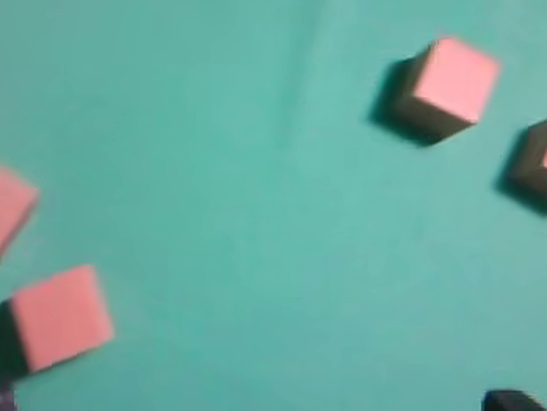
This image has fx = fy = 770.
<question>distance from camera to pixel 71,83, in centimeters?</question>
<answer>33.6 centimeters.</answer>
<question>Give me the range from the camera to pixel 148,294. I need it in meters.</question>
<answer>0.327 meters.</answer>
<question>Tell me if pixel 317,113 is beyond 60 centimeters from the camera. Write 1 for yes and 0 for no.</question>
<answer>0</answer>
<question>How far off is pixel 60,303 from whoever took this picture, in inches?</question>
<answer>11.4 inches.</answer>
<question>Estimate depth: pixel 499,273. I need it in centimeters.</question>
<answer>36.2 centimeters.</answer>
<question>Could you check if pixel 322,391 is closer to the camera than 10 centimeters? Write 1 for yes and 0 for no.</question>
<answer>0</answer>
